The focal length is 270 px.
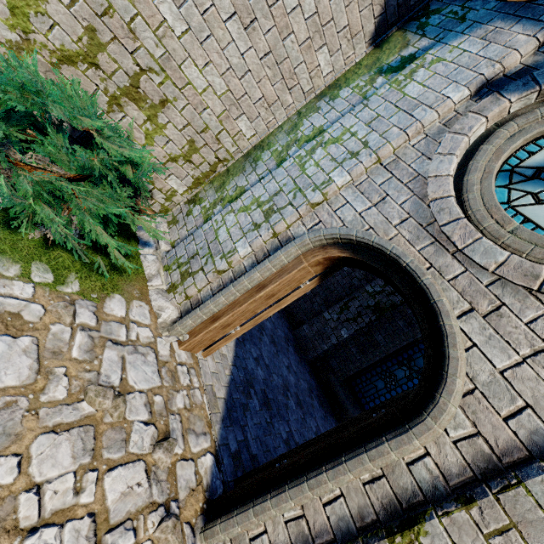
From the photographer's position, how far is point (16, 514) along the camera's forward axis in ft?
5.59

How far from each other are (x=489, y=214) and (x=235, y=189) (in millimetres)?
3366

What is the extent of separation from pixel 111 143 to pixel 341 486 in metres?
4.10

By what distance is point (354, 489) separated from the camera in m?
2.14

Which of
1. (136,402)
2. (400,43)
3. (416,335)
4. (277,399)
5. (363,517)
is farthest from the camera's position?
(416,335)

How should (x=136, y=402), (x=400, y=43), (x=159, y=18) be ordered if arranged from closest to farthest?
1. (x=136, y=402)
2. (x=159, y=18)
3. (x=400, y=43)

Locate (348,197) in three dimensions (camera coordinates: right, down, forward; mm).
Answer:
(907, -887, 3242)

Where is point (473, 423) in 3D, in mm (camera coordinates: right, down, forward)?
(1460, 1097, 1967)

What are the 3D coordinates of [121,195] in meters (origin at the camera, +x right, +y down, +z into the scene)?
(-1.85, -0.93, 3.34)

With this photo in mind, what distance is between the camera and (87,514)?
6.35 feet

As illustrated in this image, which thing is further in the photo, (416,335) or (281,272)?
(416,335)

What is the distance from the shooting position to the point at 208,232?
4016 mm

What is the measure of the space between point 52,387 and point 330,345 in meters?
6.85

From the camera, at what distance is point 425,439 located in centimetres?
198

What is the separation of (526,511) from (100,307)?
12.6ft

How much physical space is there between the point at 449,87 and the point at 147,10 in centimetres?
350

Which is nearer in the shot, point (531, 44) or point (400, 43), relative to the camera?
point (531, 44)

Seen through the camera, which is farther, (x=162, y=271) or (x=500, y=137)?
(x=162, y=271)

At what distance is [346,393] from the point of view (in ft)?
24.7

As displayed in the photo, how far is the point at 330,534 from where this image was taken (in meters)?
2.10

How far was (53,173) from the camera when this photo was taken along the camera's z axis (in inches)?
98.4

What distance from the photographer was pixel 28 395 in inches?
82.0

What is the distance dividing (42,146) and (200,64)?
86.8 inches
